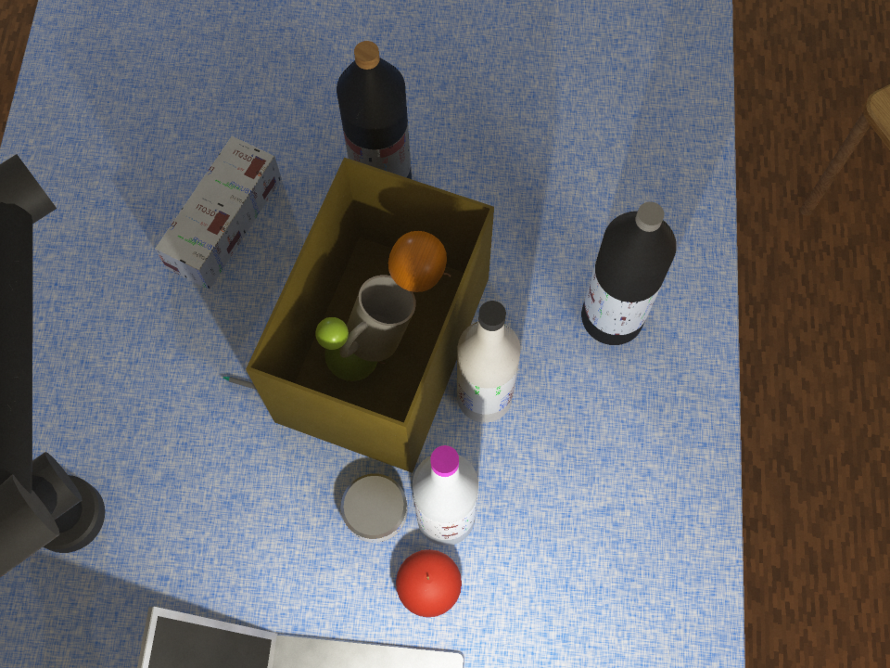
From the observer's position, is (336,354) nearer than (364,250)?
Yes

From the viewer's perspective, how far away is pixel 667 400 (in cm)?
147.3

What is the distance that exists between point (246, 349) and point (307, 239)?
0.831 ft

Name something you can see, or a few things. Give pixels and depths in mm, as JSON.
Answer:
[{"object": "box", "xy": [219, 212], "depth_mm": 1501}, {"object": "can", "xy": [374, 507], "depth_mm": 1387}]

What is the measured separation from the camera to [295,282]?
4.332 feet

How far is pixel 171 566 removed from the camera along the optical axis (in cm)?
139.7

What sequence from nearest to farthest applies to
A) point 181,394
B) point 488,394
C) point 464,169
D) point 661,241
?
point 661,241 → point 488,394 → point 181,394 → point 464,169

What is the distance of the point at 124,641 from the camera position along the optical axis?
136.3 centimetres

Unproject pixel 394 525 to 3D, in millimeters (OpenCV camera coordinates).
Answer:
(-64, 244, 1379)

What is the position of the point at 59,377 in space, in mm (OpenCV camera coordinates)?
(-530, 59, 1489)

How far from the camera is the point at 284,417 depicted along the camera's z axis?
4.652 ft

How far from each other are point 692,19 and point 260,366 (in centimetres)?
89.7

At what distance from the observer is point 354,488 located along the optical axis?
4.580 feet

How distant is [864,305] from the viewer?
8.302ft

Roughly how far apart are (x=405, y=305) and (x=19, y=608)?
624 mm

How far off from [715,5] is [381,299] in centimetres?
75.3

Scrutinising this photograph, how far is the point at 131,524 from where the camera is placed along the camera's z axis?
1.42m

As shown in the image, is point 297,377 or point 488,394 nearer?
point 488,394
